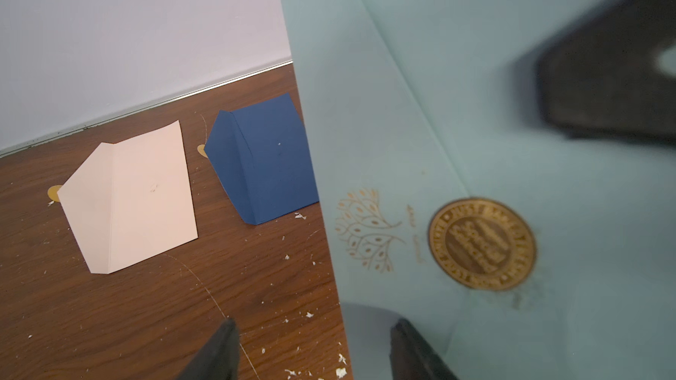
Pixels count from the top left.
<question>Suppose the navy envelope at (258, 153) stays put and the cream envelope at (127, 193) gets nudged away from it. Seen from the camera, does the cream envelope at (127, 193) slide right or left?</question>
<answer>left</answer>
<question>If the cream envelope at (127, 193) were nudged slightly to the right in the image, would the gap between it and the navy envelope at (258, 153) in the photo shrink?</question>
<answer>yes</answer>
